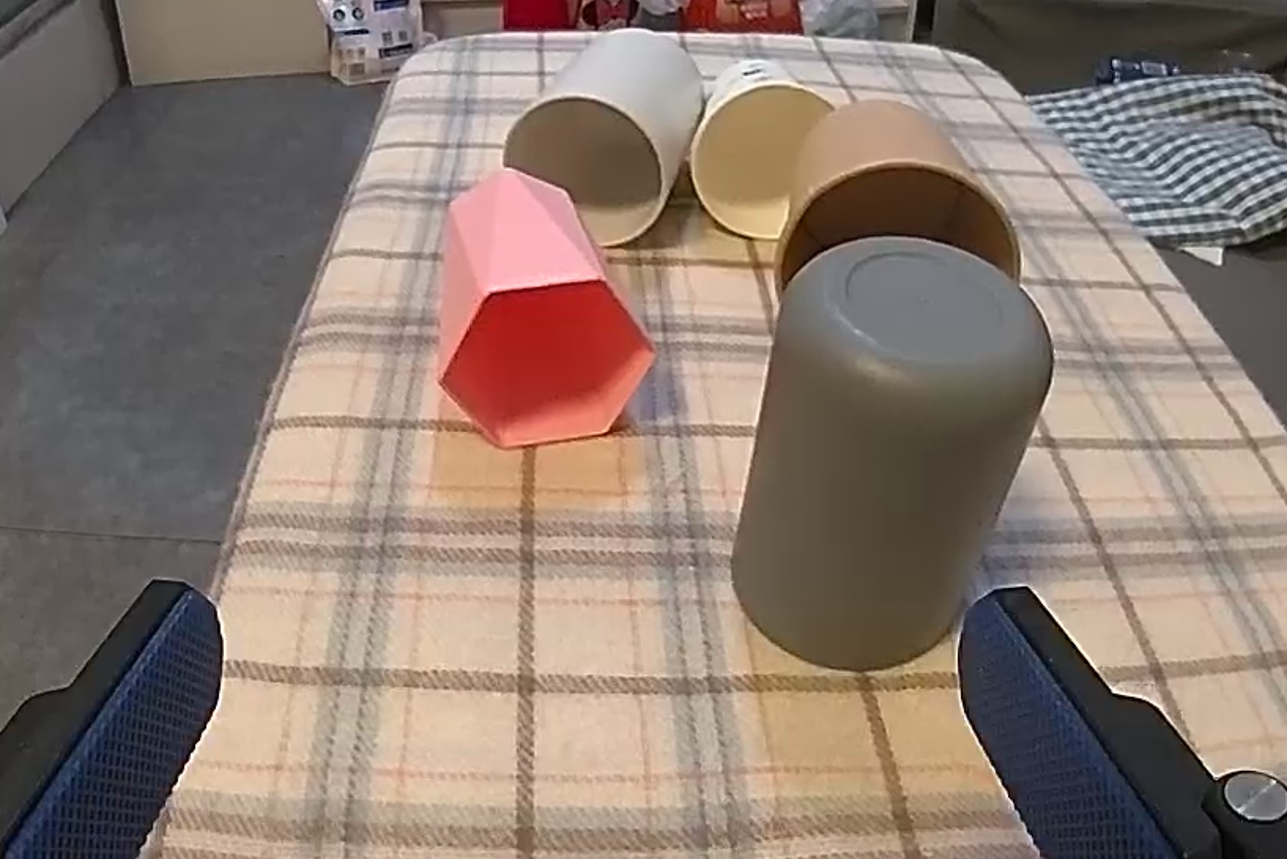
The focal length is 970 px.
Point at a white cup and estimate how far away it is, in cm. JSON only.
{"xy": [760, 117], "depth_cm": 40.2}
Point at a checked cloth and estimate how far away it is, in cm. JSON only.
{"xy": [523, 850], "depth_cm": 20.7}
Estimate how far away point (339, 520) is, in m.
0.29
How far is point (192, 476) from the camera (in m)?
1.00
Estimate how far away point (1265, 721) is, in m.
0.22
